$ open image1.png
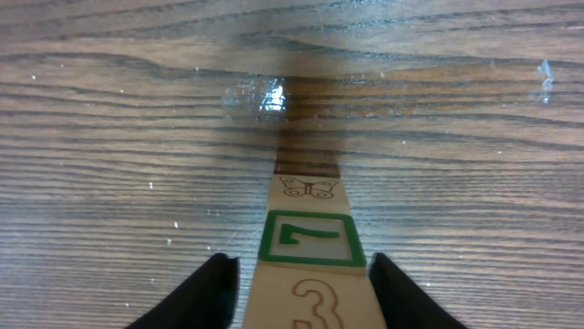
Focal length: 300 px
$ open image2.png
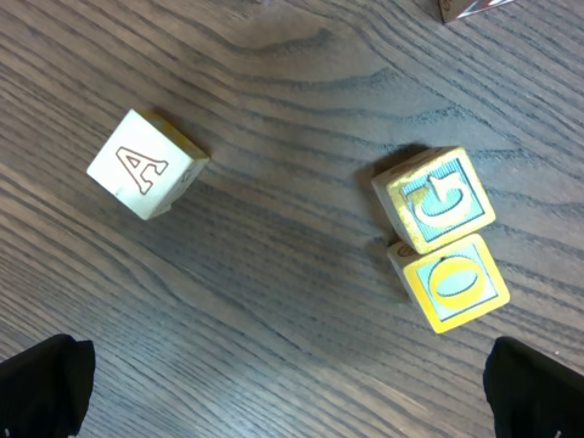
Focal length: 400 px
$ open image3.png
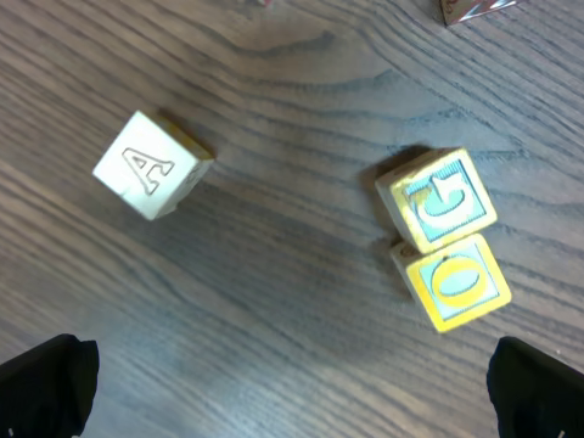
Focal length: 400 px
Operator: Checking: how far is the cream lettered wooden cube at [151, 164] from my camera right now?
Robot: About 0.145 meters from the camera.
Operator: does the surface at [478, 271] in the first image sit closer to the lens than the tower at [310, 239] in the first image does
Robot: No
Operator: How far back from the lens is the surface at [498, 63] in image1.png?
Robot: That's 0.114 meters.
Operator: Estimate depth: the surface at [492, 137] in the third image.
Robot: Depth: 0.168 meters.
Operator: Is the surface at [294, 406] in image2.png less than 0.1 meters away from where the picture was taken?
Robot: No
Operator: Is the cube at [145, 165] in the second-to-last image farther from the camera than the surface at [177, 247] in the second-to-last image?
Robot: No
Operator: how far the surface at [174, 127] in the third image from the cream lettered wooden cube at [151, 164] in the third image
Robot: About 0.030 meters, straight-line.
